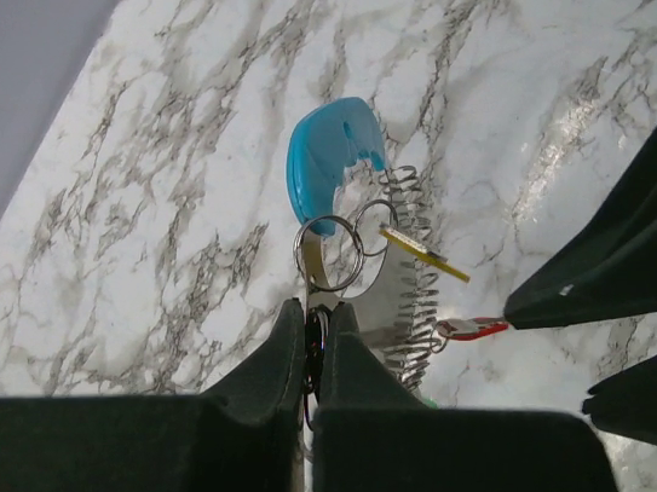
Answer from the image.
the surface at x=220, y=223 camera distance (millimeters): 472
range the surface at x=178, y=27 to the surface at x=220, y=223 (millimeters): 228
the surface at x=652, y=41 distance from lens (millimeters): 339
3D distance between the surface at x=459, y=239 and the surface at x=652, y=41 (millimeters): 200
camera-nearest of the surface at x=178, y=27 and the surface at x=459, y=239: surface at x=459, y=239
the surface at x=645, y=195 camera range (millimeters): 98
